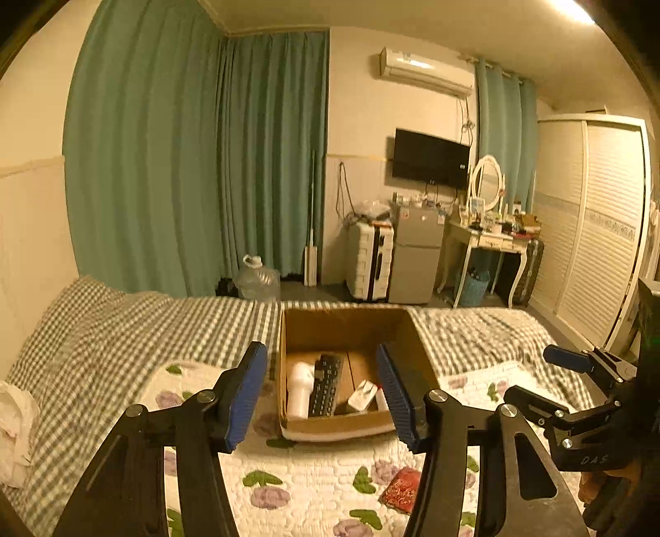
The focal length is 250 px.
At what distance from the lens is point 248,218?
2179mm

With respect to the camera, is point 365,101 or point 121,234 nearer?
point 121,234

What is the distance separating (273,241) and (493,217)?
207.6cm

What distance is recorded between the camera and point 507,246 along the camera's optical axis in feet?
5.688

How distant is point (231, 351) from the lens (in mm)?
454

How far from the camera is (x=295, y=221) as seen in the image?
87.58 inches

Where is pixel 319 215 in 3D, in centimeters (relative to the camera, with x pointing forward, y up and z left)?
(216.3, 59.2, 0.1)

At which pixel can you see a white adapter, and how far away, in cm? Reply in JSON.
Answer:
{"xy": [362, 395], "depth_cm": 35.5}

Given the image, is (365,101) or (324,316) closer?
(324,316)

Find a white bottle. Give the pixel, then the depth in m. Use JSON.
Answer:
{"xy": [299, 388], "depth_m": 0.369}

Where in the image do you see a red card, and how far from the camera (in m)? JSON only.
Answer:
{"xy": [402, 490], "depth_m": 0.254}

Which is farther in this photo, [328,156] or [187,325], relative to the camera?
[328,156]

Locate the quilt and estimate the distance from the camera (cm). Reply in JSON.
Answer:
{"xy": [314, 479], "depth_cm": 27.4}

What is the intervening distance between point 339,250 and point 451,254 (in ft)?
3.447

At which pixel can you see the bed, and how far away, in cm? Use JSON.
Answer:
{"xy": [103, 331], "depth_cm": 42.7}

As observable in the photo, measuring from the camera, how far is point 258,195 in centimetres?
210.7

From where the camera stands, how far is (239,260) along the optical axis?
2315 millimetres

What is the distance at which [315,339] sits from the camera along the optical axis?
1.491 feet

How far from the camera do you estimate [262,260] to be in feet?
7.669

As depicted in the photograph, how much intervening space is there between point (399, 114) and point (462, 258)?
137.1 centimetres

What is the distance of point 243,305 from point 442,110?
2.347 meters

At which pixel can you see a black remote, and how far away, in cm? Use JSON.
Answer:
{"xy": [326, 384], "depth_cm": 39.7}

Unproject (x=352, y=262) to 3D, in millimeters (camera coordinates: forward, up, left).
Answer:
(1997, 162, -256)
